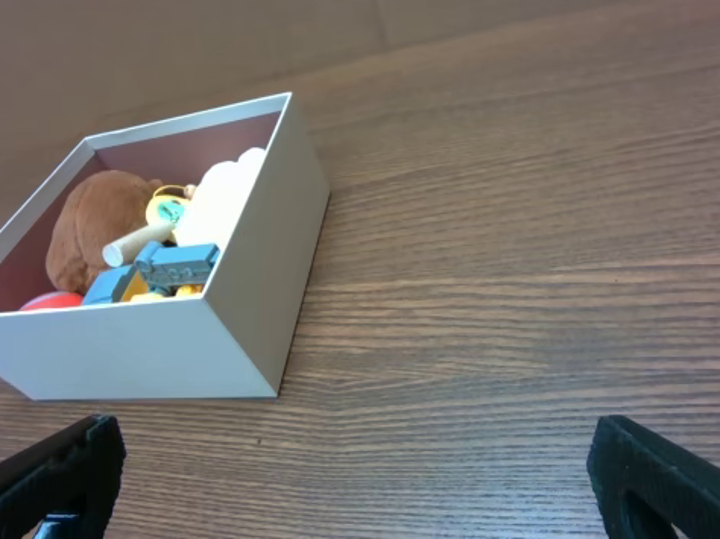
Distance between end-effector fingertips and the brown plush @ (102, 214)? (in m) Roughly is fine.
0.30 metres
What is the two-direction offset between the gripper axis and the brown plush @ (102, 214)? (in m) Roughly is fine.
0.17 metres to the left / 0.04 metres down
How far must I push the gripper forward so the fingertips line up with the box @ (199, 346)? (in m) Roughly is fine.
0.14 metres
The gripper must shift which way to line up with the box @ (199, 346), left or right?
left
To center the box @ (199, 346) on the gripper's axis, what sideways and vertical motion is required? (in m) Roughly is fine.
0.08 metres to the left / 0.07 metres down
